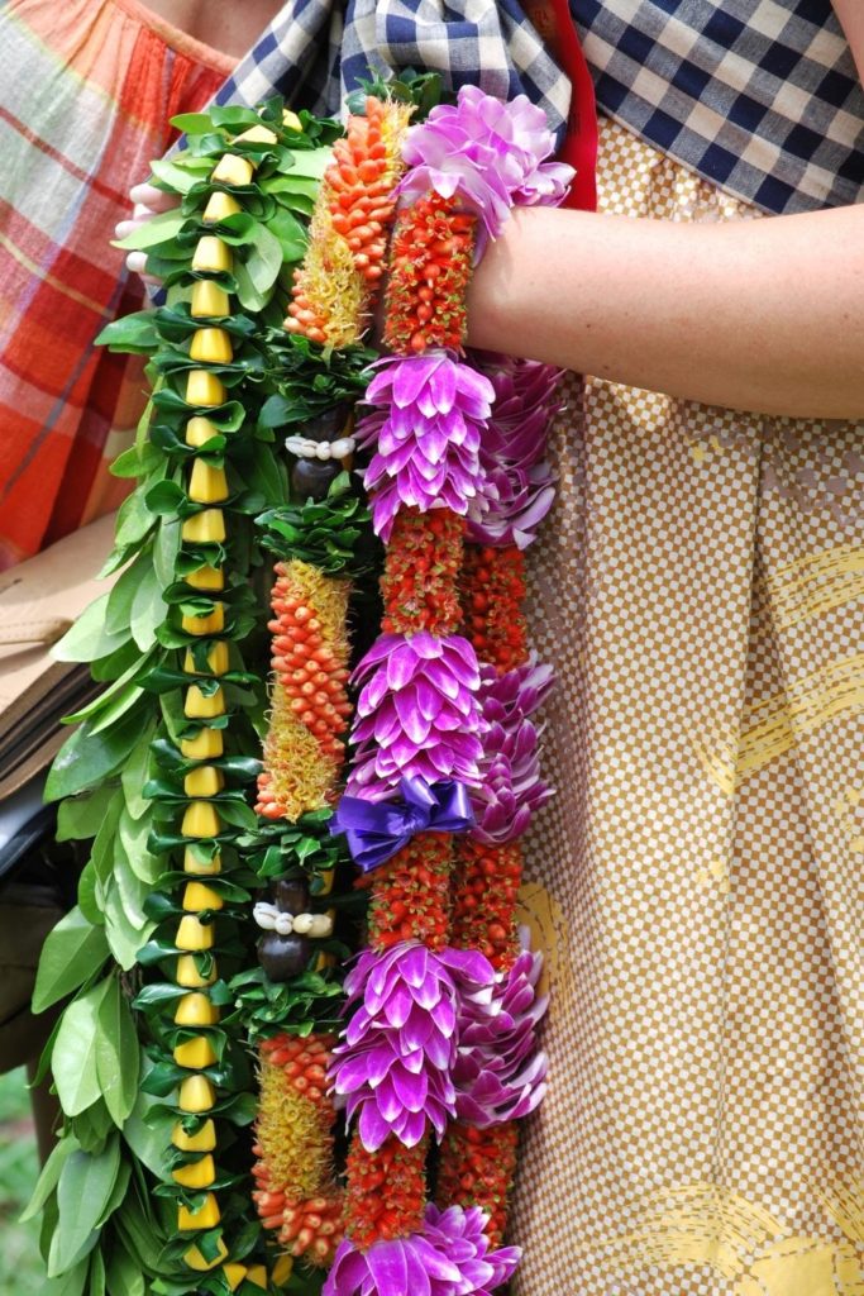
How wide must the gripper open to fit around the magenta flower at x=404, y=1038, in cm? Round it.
5 centimetres
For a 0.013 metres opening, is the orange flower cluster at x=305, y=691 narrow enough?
nope
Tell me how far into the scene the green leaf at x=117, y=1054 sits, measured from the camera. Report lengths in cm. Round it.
106 centimetres
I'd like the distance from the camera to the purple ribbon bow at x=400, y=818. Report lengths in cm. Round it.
98 centimetres
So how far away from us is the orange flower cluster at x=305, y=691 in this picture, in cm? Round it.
98 centimetres
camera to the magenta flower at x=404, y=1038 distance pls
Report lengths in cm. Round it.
98 centimetres
